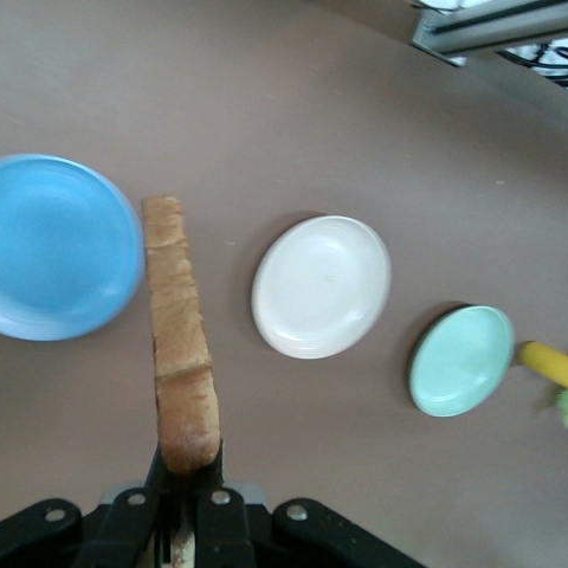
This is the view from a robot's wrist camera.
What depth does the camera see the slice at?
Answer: ~14.7cm
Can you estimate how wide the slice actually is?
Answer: ~1.6cm
